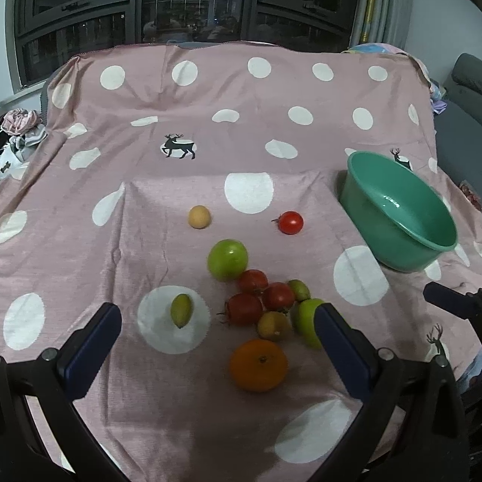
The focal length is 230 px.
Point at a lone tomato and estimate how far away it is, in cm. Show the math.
Pixel: (290, 221)
Edge pixels: (283, 213), (297, 233)
Apparent span = √((297 - 283)² + (233 - 213)²) = 24 px
Real span ≈ 3.0 cm
Distance = focal length · real span / apparent span = 230 · 3.0 / 24 = 28.8 cm
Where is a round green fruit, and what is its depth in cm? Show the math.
Pixel: (226, 260)
Edge pixels: (214, 245), (240, 273)
Apparent span = √((240 - 214)² + (273 - 245)²) = 38 px
Real span ≈ 3.6 cm
Distance = focal length · real span / apparent span = 230 · 3.6 / 38 = 21.8 cm
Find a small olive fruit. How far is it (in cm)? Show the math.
Pixel: (180, 310)
Edge pixels: (181, 293), (181, 328)
Apparent span = 328 - 293 = 35 px
Real span ≈ 3.1 cm
Distance = focal length · real span / apparent span = 230 · 3.1 / 35 = 20.4 cm
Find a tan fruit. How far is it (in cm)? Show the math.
Pixel: (199, 216)
Edge pixels: (187, 217), (211, 217)
Apparent span = 211 - 187 = 24 px
Real span ≈ 2.8 cm
Distance = focal length · real span / apparent span = 230 · 2.8 / 24 = 26.8 cm
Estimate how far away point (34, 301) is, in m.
0.189
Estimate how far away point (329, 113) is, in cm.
51.6
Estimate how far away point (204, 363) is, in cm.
17.3
